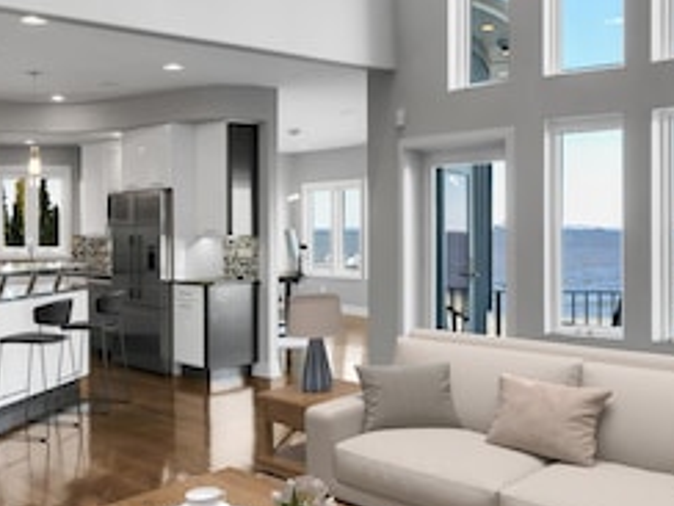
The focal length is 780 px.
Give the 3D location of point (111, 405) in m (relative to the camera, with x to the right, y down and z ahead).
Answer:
(-1.86, 1.24, 6.11)

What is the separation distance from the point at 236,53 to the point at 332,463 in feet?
11.1

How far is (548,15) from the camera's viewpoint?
242 inches

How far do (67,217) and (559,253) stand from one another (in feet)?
18.0

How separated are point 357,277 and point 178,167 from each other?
6244 millimetres

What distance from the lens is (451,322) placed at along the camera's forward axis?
277 inches

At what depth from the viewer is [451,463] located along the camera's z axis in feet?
11.6

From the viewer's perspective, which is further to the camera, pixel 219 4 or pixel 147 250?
pixel 147 250

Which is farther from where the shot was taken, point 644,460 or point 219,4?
point 219,4

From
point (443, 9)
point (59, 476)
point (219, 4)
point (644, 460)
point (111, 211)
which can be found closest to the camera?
point (644, 460)

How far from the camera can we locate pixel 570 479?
336 cm

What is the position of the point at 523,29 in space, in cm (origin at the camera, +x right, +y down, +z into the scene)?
(132, -168, 620)

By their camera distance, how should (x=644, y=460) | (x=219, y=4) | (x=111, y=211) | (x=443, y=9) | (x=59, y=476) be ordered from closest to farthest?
(x=644, y=460) < (x=59, y=476) < (x=219, y=4) < (x=443, y=9) < (x=111, y=211)

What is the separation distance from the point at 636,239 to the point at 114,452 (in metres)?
3.79

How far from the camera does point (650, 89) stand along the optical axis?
5688 millimetres

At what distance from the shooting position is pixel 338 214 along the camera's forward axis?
1368cm

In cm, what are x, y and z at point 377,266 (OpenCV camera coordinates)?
(29, 12, 699)

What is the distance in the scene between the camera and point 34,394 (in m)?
5.50

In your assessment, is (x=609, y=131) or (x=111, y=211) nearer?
(x=609, y=131)

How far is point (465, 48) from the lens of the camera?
6598mm

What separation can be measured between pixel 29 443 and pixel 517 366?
3127 mm

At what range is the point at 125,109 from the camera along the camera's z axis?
26.2 ft

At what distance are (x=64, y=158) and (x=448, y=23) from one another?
474cm
